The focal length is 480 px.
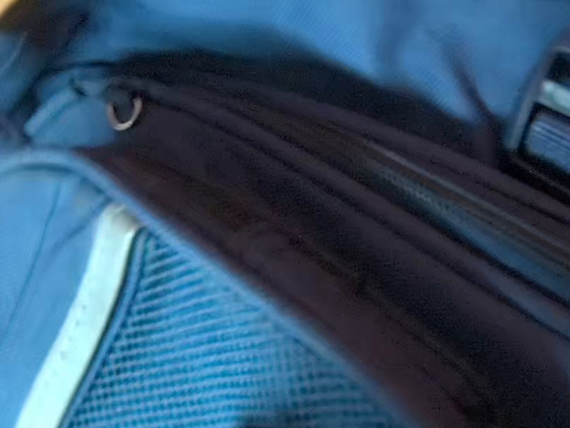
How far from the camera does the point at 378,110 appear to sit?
11.5cm

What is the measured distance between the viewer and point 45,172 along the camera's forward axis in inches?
4.69

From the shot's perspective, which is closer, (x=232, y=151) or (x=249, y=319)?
(x=249, y=319)

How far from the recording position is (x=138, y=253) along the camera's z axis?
0.103 m

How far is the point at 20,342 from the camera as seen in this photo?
126mm

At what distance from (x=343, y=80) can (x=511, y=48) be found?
42 millimetres

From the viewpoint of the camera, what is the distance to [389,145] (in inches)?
4.07

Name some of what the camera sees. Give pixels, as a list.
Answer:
- blue mesh panel [293,362]

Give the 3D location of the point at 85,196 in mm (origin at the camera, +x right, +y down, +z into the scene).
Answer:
(-41, -4, 110)

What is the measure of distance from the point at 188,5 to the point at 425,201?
0.078 m

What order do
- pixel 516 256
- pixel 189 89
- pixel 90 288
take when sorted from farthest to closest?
pixel 189 89
pixel 90 288
pixel 516 256

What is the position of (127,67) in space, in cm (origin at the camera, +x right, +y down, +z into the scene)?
(-4.4, -4.0, 14.6)

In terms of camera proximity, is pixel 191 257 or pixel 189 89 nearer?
pixel 191 257

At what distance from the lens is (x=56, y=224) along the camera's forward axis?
117 millimetres

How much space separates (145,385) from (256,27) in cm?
8.2

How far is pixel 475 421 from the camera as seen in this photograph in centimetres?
7.7

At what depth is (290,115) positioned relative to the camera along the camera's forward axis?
0.389 feet

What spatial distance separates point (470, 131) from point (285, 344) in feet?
0.192
